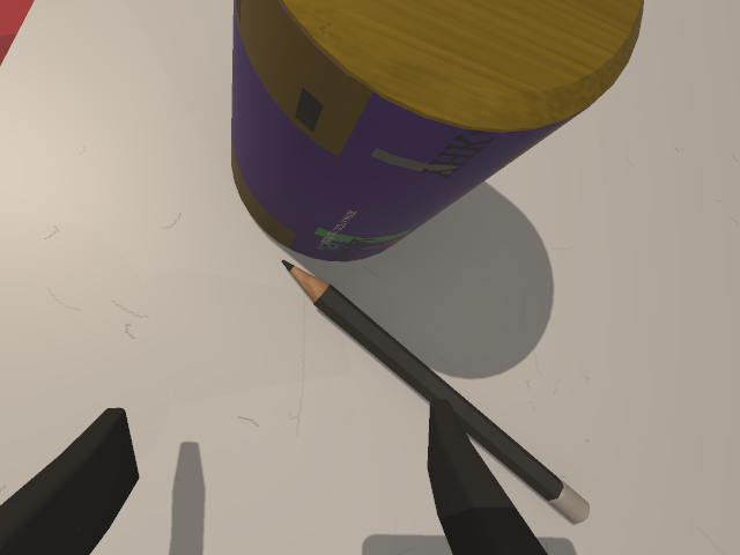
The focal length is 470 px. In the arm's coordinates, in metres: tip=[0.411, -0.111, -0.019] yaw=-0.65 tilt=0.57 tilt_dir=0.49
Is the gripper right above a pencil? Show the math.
Pencil: pixel (441, 390)
Where the gripper would land: (269, 422)
Gap right in the picture ≈ 0.058 m
Gap up in the picture ≈ 0.009 m
Picture right, in the arm's axes = (cos(yaw), sin(yaw)) = (cos(-0.65), sin(-0.65)) = (0.796, -0.605)
Picture up, in the arm's axes = (-sin(yaw), cos(yaw)) = (0.605, 0.796)
Move = gap right × picture right + gap up × picture up = 0.058 × (0.796, -0.605) + 0.009 × (0.605, 0.796) = (0.052, -0.028) m
Target = tip + move = (0.411, -0.111) + (0.052, -0.028) = (0.463, -0.139) m
Distance to move = √(0.052² + (-0.028)²) = 0.059 m
Lined up (within 0.02 m)? 0.059 ≥ 0.02, so no
